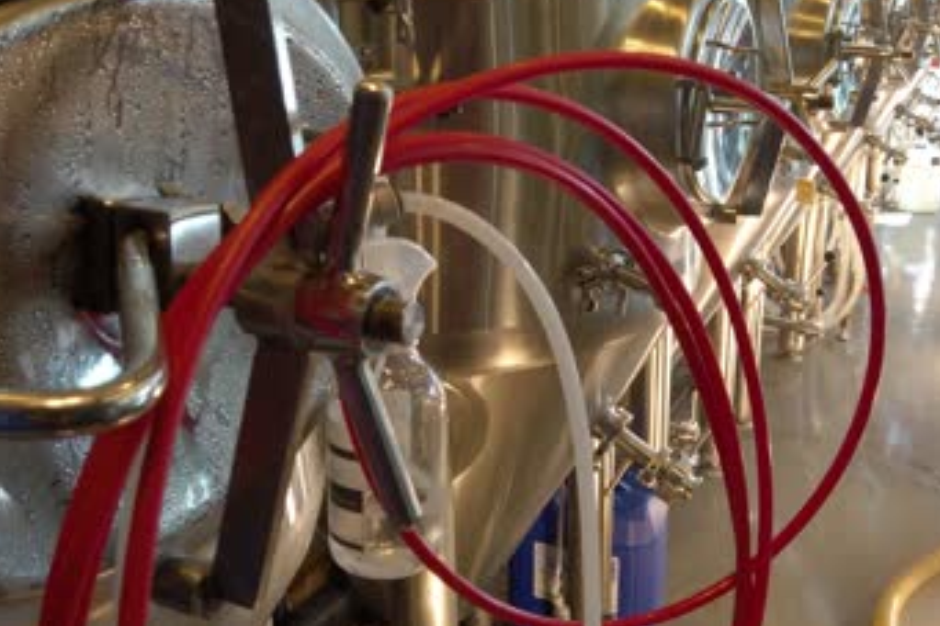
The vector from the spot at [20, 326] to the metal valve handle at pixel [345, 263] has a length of 20 cm.
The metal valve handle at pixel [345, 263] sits 77 cm from the camera.
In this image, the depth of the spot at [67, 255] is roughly 78 cm.
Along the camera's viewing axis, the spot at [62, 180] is 77 cm out.
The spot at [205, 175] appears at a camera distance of 85 cm.
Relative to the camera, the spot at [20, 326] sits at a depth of 77 cm.
